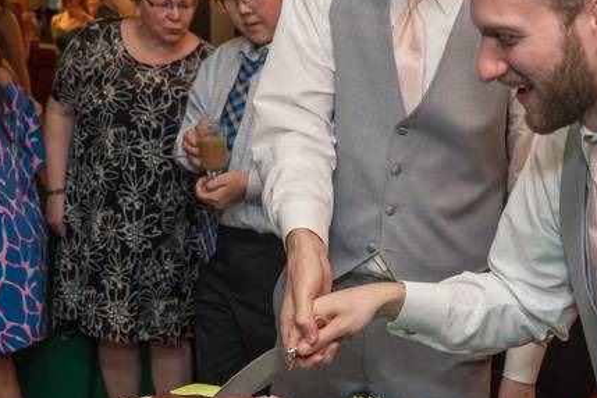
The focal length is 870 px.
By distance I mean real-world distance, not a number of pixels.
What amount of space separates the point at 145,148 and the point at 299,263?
157cm

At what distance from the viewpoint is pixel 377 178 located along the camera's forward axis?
175cm

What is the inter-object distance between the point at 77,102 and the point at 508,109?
5.55 ft

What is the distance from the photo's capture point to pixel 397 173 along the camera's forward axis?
1.73m

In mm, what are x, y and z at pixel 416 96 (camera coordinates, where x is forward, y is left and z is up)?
(1745, -239, 206)

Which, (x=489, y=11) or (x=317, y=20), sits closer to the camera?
(x=489, y=11)

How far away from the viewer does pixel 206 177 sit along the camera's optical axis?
8.71ft

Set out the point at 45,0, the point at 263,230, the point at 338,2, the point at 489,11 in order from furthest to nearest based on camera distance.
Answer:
1. the point at 45,0
2. the point at 263,230
3. the point at 338,2
4. the point at 489,11

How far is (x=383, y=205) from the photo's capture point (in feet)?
5.76

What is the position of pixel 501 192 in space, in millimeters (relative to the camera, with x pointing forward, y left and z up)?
(1836, -435, 13)

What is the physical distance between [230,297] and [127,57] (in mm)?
860

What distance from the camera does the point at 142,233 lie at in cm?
298

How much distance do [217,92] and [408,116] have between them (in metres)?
1.18

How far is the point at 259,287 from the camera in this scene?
2643 mm

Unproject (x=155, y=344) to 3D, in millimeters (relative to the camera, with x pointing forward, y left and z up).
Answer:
(3195, 495, -512)

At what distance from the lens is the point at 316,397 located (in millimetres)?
1882

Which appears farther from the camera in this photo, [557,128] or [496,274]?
[496,274]

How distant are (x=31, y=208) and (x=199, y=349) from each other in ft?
2.29

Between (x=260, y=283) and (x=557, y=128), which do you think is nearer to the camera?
(x=557, y=128)

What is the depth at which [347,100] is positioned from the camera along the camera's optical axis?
70.3 inches

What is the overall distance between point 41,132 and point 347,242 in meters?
1.71

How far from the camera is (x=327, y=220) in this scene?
164 cm

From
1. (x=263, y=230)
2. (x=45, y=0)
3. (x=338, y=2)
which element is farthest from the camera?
(x=45, y=0)
